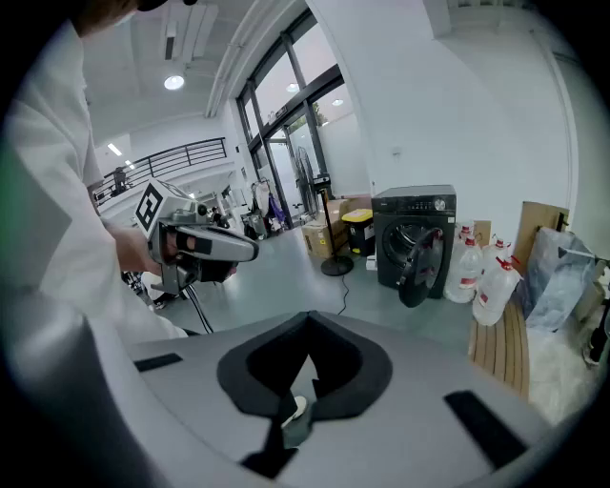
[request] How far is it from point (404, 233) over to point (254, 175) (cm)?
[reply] 446.0 cm
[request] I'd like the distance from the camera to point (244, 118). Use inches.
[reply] 137.0 in
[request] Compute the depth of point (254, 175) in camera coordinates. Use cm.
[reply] 417.6 cm
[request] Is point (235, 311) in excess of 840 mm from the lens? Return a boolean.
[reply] true
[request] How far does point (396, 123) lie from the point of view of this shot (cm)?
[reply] 112.9 cm
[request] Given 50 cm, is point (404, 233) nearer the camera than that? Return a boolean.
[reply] false
